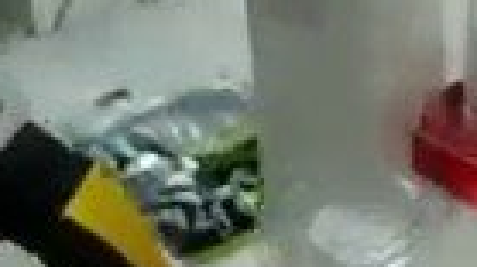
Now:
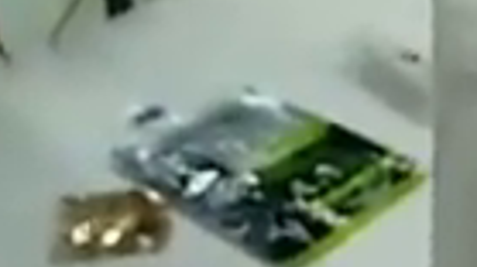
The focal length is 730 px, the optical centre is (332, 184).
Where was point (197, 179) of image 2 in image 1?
[136, 162]
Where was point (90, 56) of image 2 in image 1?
[89, 37]
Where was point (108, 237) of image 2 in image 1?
hidden
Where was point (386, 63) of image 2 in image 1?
hidden
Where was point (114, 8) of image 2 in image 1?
out of view
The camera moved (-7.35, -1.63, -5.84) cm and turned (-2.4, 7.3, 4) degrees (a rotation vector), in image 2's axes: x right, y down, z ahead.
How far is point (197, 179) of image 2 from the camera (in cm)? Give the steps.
Same point in image 1: (136, 162)
Lens distortion: too large to triangulate
Depth ≈ 41.7 cm
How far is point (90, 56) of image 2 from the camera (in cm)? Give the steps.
Same point in image 1: (89, 37)
Lens distortion: too large to triangulate
Depth ≈ 57.9 cm
